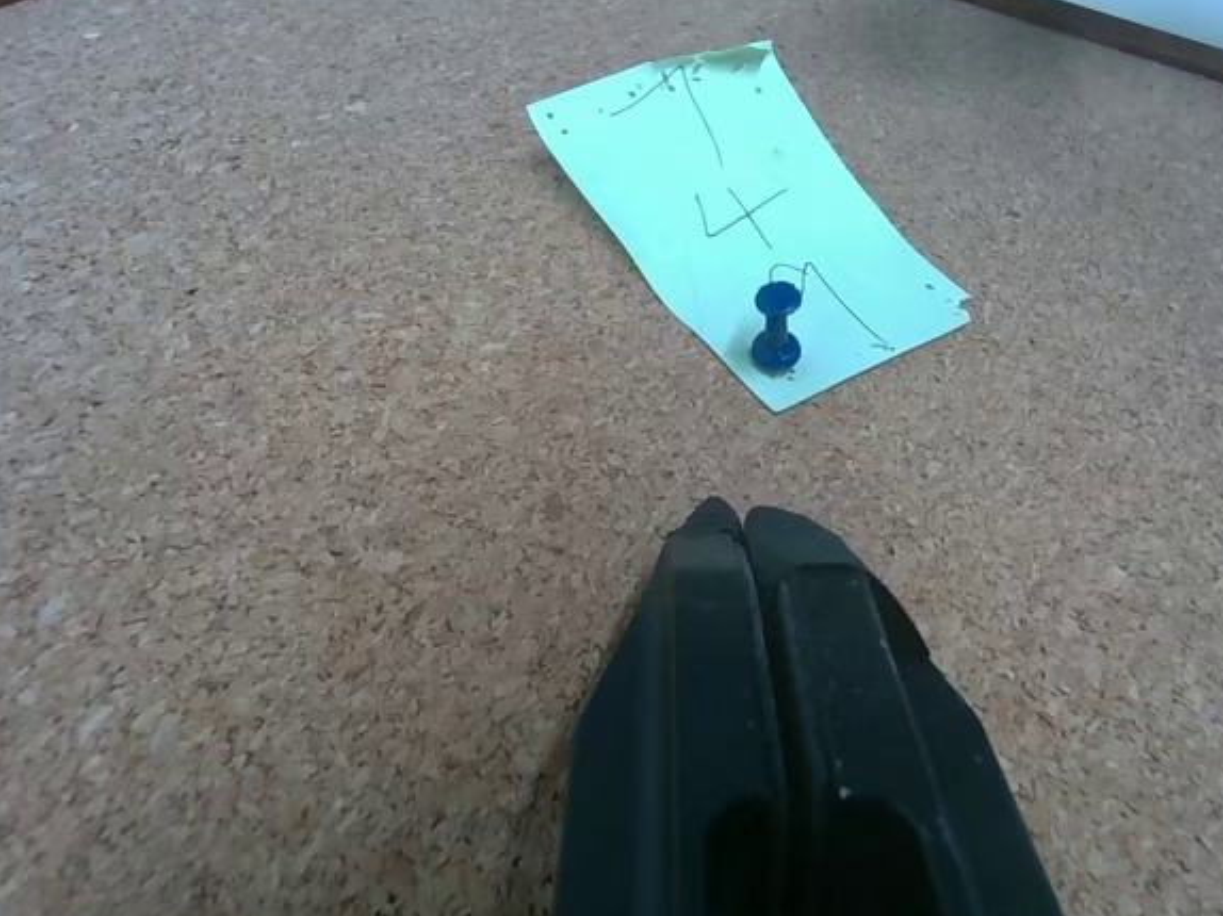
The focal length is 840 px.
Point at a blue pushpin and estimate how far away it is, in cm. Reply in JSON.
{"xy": [776, 352], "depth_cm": 13.0}
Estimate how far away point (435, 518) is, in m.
0.106
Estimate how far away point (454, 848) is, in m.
0.082
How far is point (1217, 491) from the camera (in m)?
0.129
